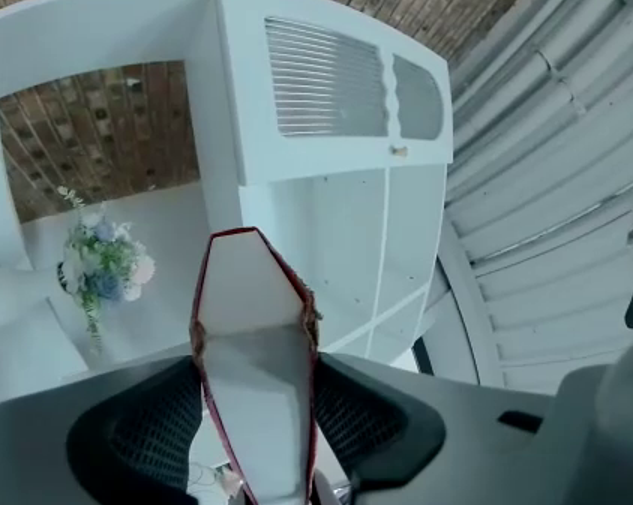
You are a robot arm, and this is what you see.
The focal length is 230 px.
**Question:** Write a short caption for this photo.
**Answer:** A gripper holds a white object with red edges near a white cabinet and a bunch of flowers.

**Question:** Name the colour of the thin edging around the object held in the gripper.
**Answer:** Red

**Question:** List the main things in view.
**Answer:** Gripper, red-edged white object, white cabinet, flowers, brick-patterned surface

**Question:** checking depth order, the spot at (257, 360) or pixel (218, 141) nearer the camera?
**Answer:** spot at (257, 360)

